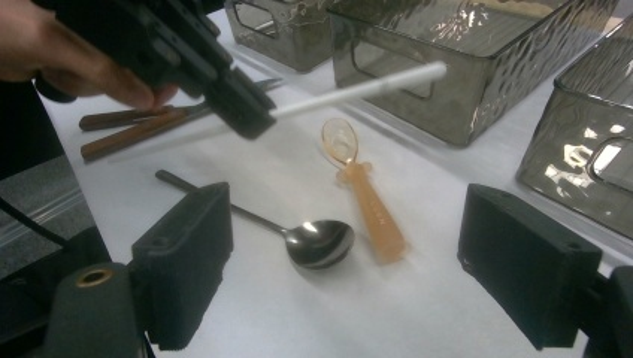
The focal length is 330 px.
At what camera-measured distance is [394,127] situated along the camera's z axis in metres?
0.281

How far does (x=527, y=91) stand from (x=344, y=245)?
0.223 metres

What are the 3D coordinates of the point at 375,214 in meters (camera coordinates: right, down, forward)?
(0.038, 0.022, 0.207)

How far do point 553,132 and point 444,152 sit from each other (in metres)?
0.078

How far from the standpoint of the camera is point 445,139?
0.256 m

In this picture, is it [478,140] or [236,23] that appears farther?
[236,23]

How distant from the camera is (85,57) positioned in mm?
166

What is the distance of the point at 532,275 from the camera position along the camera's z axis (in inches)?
2.77

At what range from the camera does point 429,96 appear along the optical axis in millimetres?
245

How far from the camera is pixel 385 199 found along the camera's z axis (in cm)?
23.0

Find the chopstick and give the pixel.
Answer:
(359, 90)

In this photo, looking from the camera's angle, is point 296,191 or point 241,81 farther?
point 296,191

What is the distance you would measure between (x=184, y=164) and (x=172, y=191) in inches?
1.19

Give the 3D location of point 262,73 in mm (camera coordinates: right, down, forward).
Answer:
(-62, -121, 373)

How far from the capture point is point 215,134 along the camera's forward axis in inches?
12.00

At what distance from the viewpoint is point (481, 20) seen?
0.395 metres

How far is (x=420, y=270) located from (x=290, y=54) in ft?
0.873

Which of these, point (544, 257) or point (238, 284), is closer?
point (544, 257)
